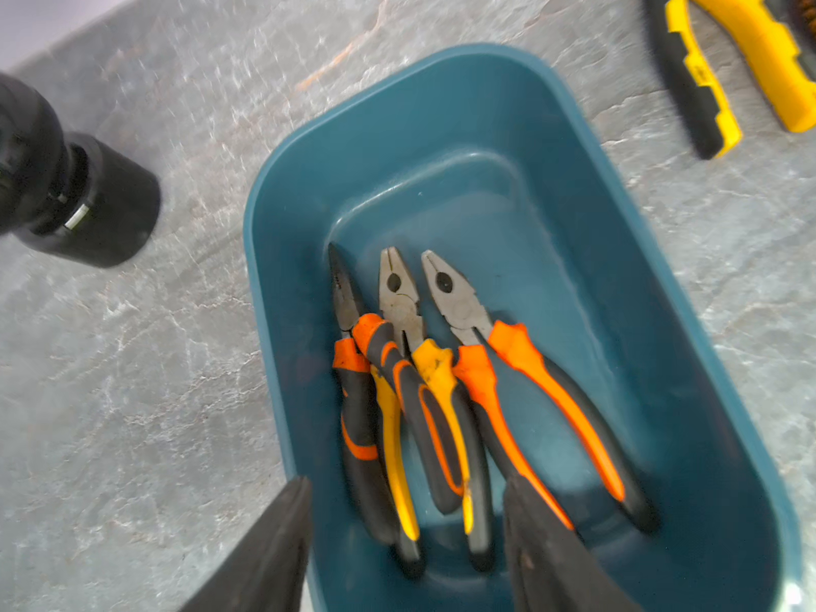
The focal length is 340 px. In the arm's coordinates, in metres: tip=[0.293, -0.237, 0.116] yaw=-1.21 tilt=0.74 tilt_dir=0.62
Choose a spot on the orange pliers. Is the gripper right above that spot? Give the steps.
Orange pliers: pixel (454, 296)
Spot straight below the gripper: (433, 454)
Gap right in the picture ≈ 0.012 m
Gap up in the picture ≈ 0.074 m
Picture right, in the arm's axes = (cos(yaw), sin(yaw)) = (cos(-1.21), sin(-1.21)) = (0.353, -0.936)
Picture up, in the arm's axes = (-sin(yaw), cos(yaw)) = (0.936, 0.353)
Move = gap right × picture right + gap up × picture up = 0.012 × (0.353, -0.936) + 0.074 × (0.936, 0.353) = (0.074, 0.015) m
New position = tip + move = (0.293, -0.237) + (0.074, 0.015) = (0.367, -0.222) m
Length of the move = √(0.074² + 0.015²) = 0.076 m
Lined up (within 0.02 m)? 0.076 ≥ 0.02, so no
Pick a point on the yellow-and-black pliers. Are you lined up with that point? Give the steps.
Yellow-and-black pliers: pixel (801, 103)
Spot straight below the gripper: (433, 454)
Gap right in the picture ≈ 0.187 m
Gap up in the picture ≈ 0.155 m
Picture right, in the arm's axes = (cos(yaw), sin(yaw)) = (cos(-1.21), sin(-1.21)) = (0.353, -0.936)
Picture up, in the arm's axes = (-sin(yaw), cos(yaw)) = (0.936, 0.353)
Move = gap right × picture right + gap up × picture up = 0.187 × (0.353, -0.936) + 0.155 × (0.936, 0.353) = (0.211, -0.120) m
New position = tip + move = (0.293, -0.237) + (0.211, -0.120) = (0.504, -0.357) m
Length of the move = √(0.211² + (-0.120)²) = 0.243 m
Lined up (within 0.02 m)? 0.243 ≥ 0.02, so no
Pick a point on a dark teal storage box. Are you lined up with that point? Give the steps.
Dark teal storage box: pixel (458, 162)
Spot straight below the gripper: (433, 454)
Gap right in the picture ≈ 0.016 m
Gap up in the picture ≈ 0.159 m
Picture right, in the arm's axes = (cos(yaw), sin(yaw)) = (cos(-1.21), sin(-1.21)) = (0.353, -0.936)
Picture up, in the arm's axes = (-sin(yaw), cos(yaw)) = (0.936, 0.353)
Move = gap right × picture right + gap up × picture up = 0.016 × (0.353, -0.936) + 0.159 × (0.936, 0.353) = (0.154, 0.041) m
New position = tip + move = (0.293, -0.237) + (0.154, 0.041) = (0.447, -0.196) m
Length of the move = √(0.154² + 0.041²) = 0.159 m
Lined up (within 0.02 m)? 0.159 ≥ 0.02, so no
